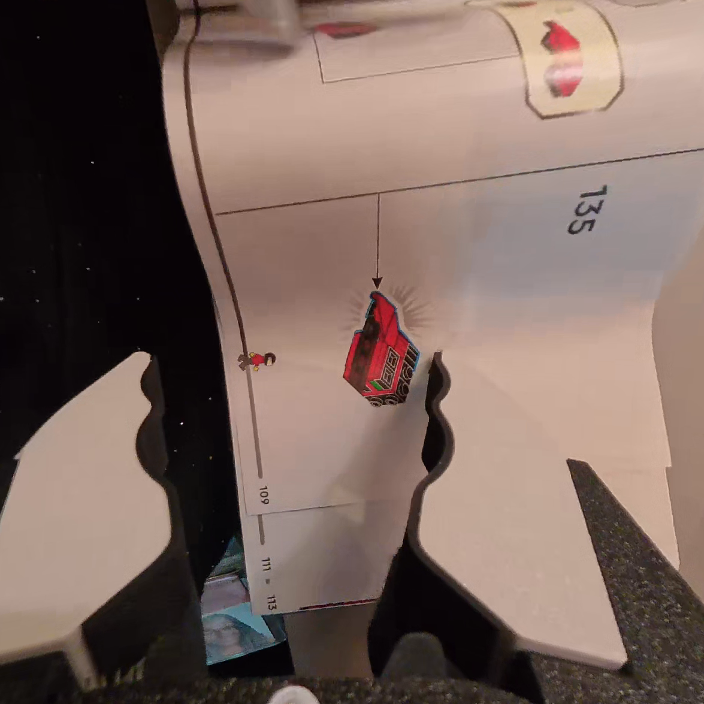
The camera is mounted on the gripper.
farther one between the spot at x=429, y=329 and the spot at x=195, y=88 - the spot at x=429, y=329
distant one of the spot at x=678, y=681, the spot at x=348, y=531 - the spot at x=348, y=531
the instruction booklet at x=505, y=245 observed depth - 0.135 metres
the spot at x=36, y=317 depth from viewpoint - 0.134 metres
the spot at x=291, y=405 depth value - 0.142 metres
